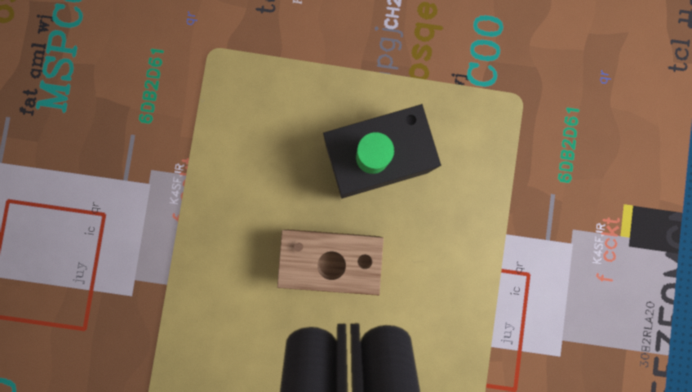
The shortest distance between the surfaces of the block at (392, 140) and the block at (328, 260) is 1.1in.
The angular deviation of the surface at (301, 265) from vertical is 90°.
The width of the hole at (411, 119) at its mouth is 0.3in.
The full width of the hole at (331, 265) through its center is 0.9in.
